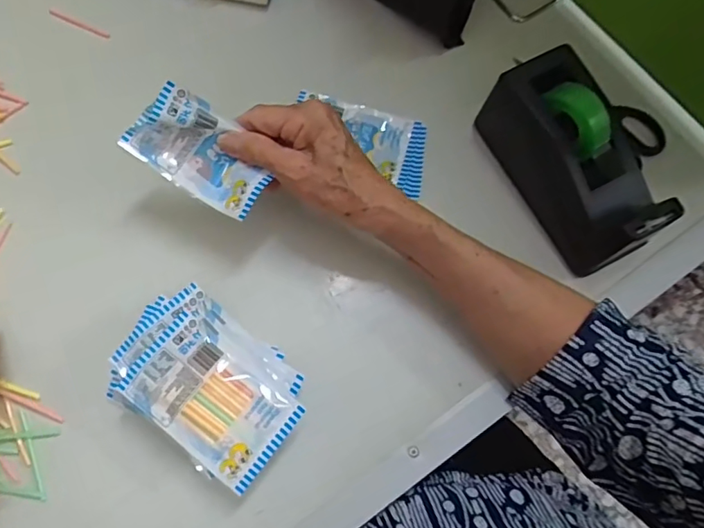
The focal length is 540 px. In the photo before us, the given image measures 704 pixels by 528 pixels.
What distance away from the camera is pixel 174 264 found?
1.362ft

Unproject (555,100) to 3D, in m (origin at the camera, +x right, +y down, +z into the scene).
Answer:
(0.138, -0.112, 0.381)

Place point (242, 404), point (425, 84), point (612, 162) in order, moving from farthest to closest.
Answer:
point (425, 84)
point (612, 162)
point (242, 404)

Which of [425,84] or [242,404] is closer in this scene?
[242,404]

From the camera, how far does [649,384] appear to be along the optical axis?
332 mm

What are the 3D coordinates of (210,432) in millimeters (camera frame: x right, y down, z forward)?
(-88, 104, 327)

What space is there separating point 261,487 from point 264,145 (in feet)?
0.767

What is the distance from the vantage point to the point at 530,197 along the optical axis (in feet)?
1.391

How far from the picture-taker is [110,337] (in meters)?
0.394

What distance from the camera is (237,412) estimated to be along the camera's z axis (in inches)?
13.08

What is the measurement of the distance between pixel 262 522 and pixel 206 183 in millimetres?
234

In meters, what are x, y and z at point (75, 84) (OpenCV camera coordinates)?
(-0.273, -0.177, 0.512)

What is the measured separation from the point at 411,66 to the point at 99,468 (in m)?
0.406

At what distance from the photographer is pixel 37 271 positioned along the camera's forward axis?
0.404 metres

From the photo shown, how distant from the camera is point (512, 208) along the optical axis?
44.5 cm

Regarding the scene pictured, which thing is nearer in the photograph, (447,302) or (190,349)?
(190,349)

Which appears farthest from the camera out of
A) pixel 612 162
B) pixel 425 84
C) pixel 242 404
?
pixel 425 84

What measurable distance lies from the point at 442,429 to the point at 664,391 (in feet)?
0.454

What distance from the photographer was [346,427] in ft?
1.272

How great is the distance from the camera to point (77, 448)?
0.365 m

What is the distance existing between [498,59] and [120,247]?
35.3 cm

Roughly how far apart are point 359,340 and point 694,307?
3.297 ft
